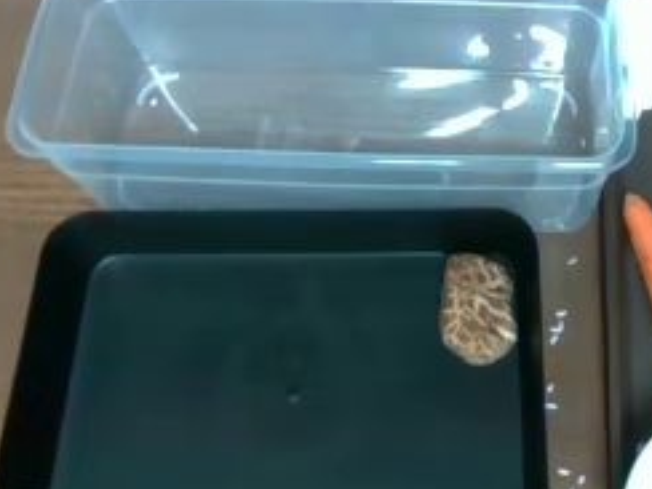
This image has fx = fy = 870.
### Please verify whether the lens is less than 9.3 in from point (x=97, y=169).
No

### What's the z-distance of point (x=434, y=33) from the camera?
About 52.3 cm

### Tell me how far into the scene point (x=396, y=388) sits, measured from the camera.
About 47.9 cm

